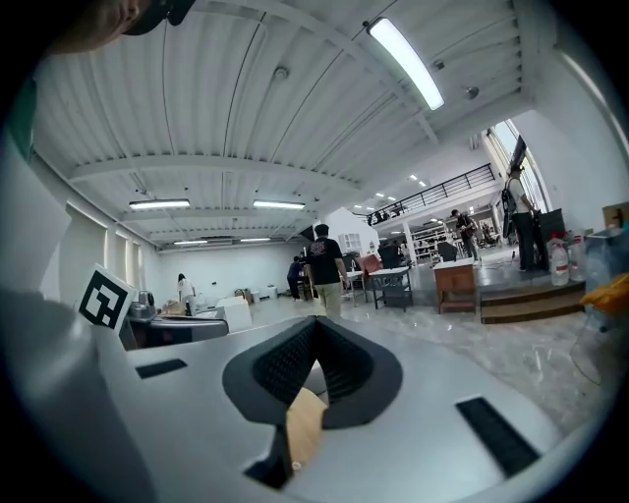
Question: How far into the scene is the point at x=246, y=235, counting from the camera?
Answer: Roughly 5445 millimetres from the viewpoint.

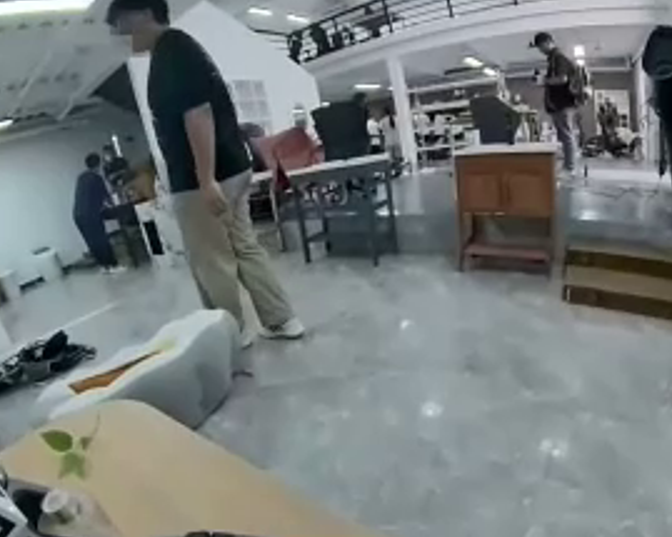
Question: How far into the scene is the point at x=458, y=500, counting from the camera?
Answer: Roughly 969 millimetres from the viewpoint.

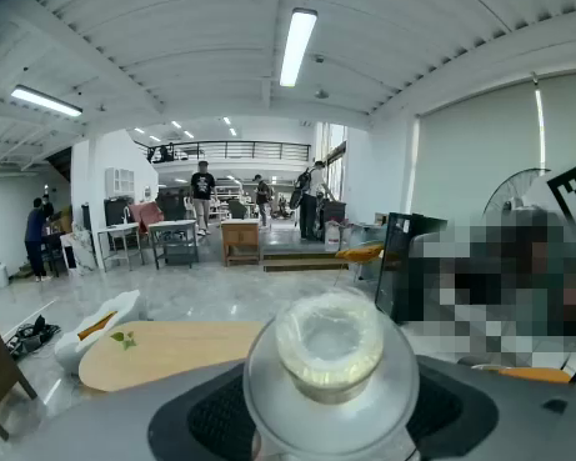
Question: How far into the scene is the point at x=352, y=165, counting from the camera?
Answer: Roughly 4389 millimetres from the viewpoint.

